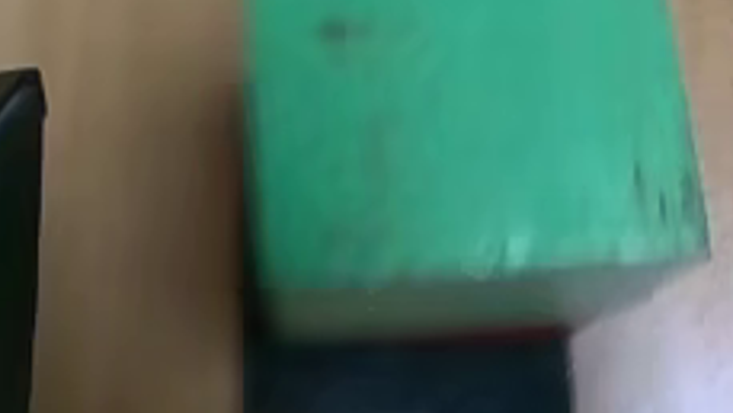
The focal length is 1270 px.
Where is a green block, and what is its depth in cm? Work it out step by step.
Pixel: (475, 161)
Edge pixels: (251, 122), (678, 84)
Size in the image = sqrt((678 - 251)**2 + (122 - 84)**2) = 429 px
Real size ~ 4.4 cm
Distance from the camera = focal length * real size / size in the image = 1270 * 4.4 / 429 = 13.0 cm
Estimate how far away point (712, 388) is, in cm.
18.6
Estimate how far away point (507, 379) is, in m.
0.186
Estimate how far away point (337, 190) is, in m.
0.129
